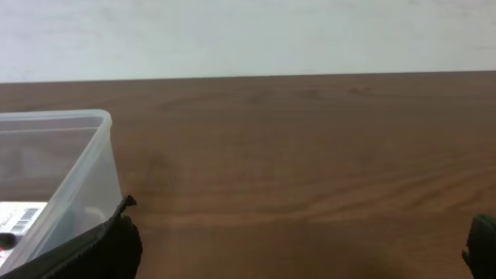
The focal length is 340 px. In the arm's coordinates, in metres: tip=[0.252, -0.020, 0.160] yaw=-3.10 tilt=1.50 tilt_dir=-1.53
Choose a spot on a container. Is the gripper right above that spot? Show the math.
Container: pixel (39, 154)
Spot straight below the gripper: below the picture
Offset right in the picture: about -0.242 m
Offset up in the picture: about 0.190 m
Picture right, in the arm's axes = (cos(yaw), sin(yaw)) = (cos(-3.10), sin(-3.10)) = (-0.999, -0.042)
Picture up, in the arm's axes = (-sin(yaw), cos(yaw)) = (0.042, -0.999)
Move = offset right * picture right + offset up * picture up = -0.242 * (-0.999, -0.042) + 0.190 * (0.042, -0.999) = (0.250, -0.180) m
New position = tip + move = (0.252, -0.020) + (0.250, -0.180) = (0.502, -0.200) m
Length of the move = sqrt(0.250^2 + (-0.180)^2) = 0.308 m
Lined up (within 0.02 m)? 0.308 >= 0.02, so no
